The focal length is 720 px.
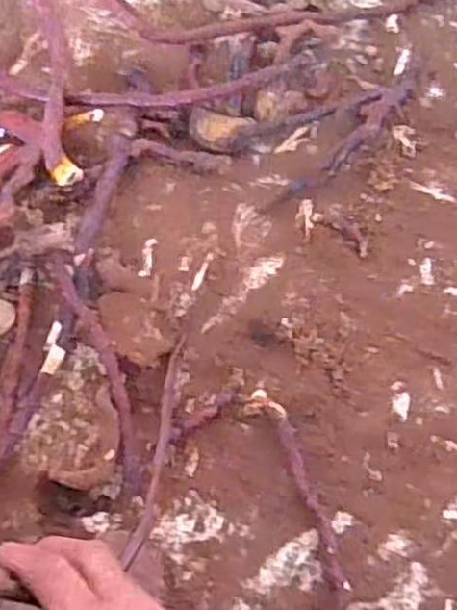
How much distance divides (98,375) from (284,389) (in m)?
0.137

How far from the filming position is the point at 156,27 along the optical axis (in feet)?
2.205

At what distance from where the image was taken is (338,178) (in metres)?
0.586

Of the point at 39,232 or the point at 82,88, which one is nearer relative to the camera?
the point at 39,232

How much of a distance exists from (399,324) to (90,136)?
305 mm

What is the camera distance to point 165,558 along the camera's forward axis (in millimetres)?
487

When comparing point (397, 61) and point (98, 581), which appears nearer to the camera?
point (98, 581)

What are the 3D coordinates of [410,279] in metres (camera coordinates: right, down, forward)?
(0.141, -0.020, 0.558)

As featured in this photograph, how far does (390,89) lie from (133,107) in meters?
0.222

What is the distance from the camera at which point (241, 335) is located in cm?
54.4

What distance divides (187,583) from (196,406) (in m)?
0.115

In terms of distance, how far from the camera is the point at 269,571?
0.480 metres

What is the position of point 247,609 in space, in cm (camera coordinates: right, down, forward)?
(1.3, 19.2, 47.3)

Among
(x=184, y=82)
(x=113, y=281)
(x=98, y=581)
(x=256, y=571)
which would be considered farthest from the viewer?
(x=184, y=82)

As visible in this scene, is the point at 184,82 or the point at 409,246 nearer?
the point at 409,246

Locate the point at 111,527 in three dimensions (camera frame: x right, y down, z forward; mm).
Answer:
(-78, 148, 498)

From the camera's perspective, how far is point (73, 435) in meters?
0.528

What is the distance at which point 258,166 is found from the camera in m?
0.605

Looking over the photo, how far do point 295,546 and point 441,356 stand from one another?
17.2cm

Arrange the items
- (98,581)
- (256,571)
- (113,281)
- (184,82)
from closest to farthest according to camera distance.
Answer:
1. (98,581)
2. (256,571)
3. (113,281)
4. (184,82)

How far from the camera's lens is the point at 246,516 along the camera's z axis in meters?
0.496

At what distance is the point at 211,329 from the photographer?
1.799 ft

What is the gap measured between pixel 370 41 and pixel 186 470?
41.6cm
